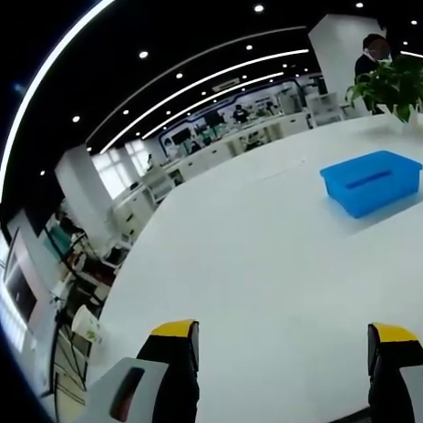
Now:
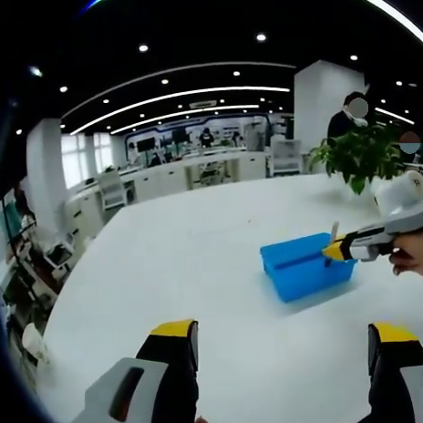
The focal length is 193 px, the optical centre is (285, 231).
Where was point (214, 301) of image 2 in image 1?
[278, 231]
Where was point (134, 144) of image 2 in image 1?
[169, 139]
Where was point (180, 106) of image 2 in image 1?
[203, 93]
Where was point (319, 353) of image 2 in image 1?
[404, 265]
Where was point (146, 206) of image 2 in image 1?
[194, 180]
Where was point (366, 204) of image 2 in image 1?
[414, 132]
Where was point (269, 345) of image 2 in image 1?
[346, 263]
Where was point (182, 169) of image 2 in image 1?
[225, 145]
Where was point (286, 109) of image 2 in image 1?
[312, 70]
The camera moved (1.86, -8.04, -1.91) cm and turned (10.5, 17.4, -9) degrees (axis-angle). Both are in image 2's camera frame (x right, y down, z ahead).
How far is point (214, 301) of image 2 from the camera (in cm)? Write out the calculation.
Match in image 1: (278, 231)
Lens distortion: too large to triangulate
Depth by eye ≈ 32.3 cm
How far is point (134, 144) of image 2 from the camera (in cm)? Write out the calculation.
Match in image 1: (169, 139)
Lens distortion: too large to triangulate
Depth by eye ≈ 354.5 cm
